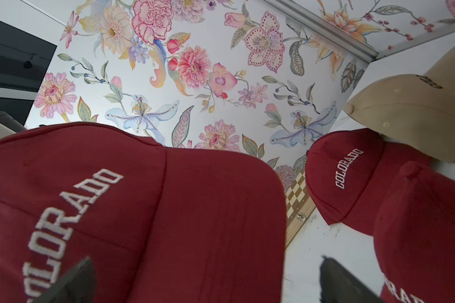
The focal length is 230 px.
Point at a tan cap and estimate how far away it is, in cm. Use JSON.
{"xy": [415, 110], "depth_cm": 32.6}
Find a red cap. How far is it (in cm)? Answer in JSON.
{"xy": [354, 163], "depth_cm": 41.5}
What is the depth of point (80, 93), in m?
0.817
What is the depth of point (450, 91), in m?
0.332
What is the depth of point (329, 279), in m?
0.089
